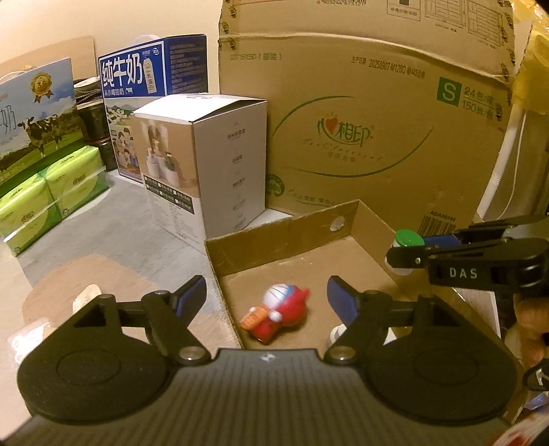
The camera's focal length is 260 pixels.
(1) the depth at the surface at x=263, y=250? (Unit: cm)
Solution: 30.2 cm.
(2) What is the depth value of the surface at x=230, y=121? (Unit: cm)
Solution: 26.9 cm.
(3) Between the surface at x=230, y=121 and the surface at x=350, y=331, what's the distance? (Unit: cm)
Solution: The distance is about 25.3 cm.
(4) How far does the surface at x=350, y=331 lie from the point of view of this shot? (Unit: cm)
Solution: The camera is 7.0 cm from the surface at x=350, y=331.
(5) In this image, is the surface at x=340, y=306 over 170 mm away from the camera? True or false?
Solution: false
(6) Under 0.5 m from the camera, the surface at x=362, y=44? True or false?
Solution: true
